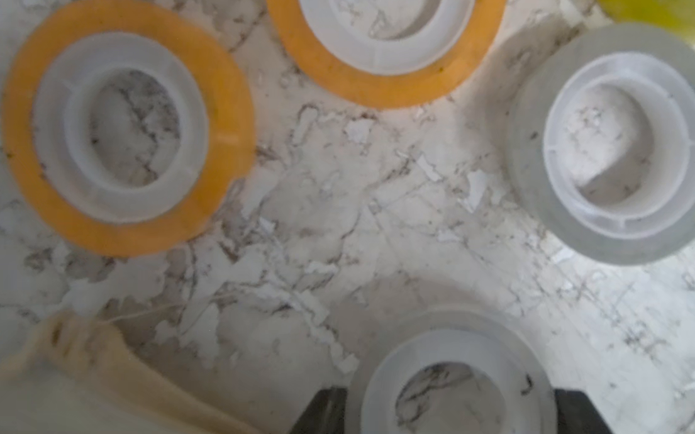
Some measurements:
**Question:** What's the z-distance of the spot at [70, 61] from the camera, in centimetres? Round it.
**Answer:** ~11 cm

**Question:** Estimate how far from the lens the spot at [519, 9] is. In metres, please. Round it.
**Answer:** ~0.09 m

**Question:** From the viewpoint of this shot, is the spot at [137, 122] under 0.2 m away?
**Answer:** yes

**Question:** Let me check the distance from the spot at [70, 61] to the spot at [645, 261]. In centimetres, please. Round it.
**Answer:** ~14 cm

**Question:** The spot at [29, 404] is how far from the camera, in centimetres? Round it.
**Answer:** ~12 cm

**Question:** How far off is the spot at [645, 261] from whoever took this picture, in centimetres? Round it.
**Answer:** ~8 cm

